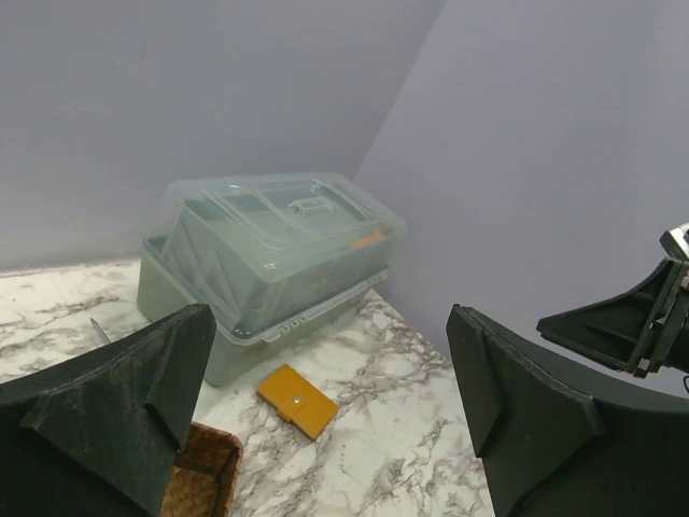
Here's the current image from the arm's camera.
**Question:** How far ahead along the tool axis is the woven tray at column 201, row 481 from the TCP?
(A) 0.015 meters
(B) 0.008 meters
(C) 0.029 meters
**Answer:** C

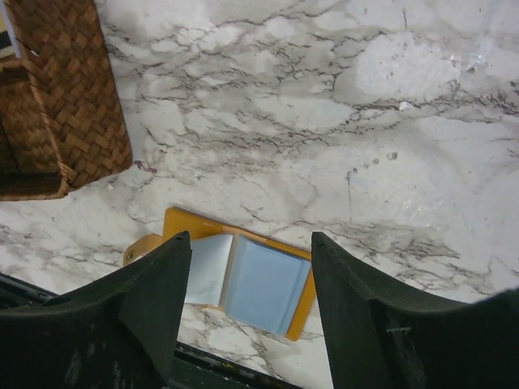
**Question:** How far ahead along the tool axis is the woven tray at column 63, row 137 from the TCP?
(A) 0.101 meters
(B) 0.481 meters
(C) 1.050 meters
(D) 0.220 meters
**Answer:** A

